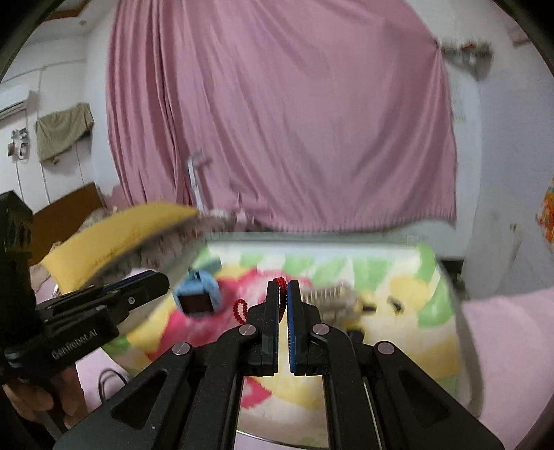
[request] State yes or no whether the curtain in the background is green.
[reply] No, it is pink.
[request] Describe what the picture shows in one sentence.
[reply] Black gripper rods hold a thin red strand above a pale tray with a colorful patterned base and a few small items, with a black Nikon camera at the left and a pink curtain behind.
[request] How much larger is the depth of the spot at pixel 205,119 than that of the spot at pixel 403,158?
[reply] How much farther the spot at pixel 205,119 is than the spot at pixel 403,158 from the camera: 0.233 m.
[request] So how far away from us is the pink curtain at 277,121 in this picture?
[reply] By my estimate, the pink curtain at 277,121 is 1.012 m from the camera.
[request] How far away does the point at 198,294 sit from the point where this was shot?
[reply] The point at 198,294 sits 0.207 m from the camera.
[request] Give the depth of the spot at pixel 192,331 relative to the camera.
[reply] The depth of the spot at pixel 192,331 is 0.204 m.
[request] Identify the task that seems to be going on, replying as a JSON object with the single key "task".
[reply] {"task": "moving a thin red strand over a tray with a gripper"}
